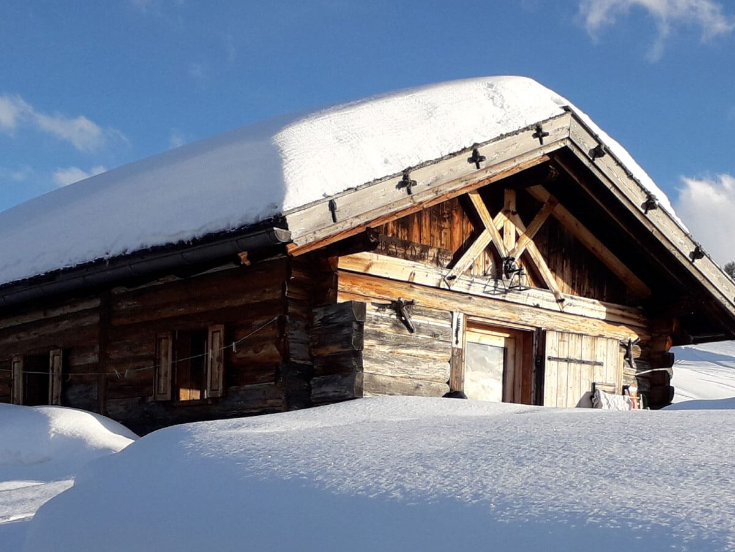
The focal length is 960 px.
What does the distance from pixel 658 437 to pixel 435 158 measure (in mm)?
5619

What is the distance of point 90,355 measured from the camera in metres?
11.8

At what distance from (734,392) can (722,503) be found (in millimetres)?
27954

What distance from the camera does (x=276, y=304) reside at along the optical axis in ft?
31.5

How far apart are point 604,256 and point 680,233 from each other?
1.11m

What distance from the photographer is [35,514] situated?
203 inches

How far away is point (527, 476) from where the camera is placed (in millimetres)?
3592

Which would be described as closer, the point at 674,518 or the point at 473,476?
the point at 674,518

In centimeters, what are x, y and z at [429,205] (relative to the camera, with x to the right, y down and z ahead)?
(63, -72, 976)

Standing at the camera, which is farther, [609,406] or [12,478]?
[609,406]

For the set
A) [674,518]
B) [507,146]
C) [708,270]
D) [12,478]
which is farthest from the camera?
[708,270]

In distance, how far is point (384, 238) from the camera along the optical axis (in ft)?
32.9

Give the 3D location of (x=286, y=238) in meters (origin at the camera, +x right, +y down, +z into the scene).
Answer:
(-0.67, -0.31, 7.98)

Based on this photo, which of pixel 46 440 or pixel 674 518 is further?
pixel 46 440

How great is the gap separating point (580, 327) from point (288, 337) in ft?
14.4

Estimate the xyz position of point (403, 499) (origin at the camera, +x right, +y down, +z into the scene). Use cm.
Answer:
(13, 82, 353)

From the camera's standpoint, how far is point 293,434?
5.22 m

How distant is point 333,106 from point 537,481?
864cm

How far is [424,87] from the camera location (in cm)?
1119

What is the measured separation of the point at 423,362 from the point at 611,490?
6.79m

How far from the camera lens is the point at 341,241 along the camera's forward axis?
934cm

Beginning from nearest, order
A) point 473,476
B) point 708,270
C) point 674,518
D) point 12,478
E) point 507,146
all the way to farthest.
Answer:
1. point 674,518
2. point 473,476
3. point 12,478
4. point 507,146
5. point 708,270

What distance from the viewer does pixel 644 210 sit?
11308 millimetres
